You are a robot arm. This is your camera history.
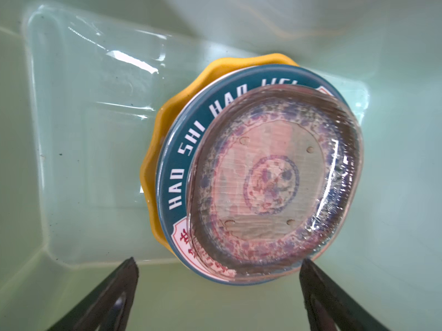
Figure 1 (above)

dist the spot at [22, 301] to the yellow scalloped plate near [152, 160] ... 13.1 cm.
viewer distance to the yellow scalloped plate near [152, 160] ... 14.0 cm.
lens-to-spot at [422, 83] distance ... 16.5 cm.
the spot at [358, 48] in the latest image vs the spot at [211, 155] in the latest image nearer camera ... The spot at [211, 155] in the latest image.
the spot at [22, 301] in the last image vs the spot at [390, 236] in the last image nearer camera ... The spot at [22, 301] in the last image.
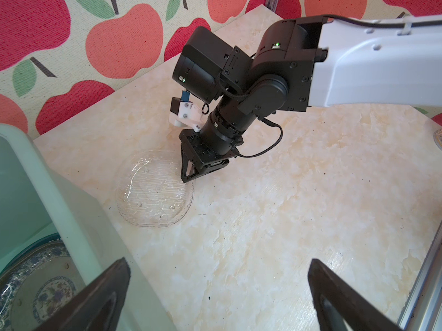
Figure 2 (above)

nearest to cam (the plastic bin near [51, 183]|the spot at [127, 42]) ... The plastic bin near [51, 183].
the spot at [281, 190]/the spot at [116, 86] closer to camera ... The spot at [281, 190].
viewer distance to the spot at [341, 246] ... 35.8 cm.
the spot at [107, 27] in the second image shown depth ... 37.0 cm.
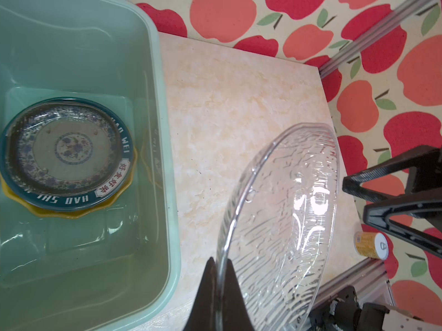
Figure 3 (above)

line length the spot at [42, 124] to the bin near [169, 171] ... 25.0 cm.
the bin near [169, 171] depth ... 22.2 cm.
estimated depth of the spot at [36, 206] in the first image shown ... 14.9 cm.
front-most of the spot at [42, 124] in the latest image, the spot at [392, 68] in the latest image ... The spot at [42, 124] in the latest image.
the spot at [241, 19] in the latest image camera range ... 51.3 cm.
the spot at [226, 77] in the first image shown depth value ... 12.5 cm.
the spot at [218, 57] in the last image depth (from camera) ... 54.8 cm.
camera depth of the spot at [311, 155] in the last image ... 15.4 cm.
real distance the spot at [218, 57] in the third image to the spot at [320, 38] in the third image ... 38.5 cm.
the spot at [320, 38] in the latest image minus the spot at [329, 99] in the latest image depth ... -16.8 cm.
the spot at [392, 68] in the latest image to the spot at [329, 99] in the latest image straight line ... 21.7 cm.
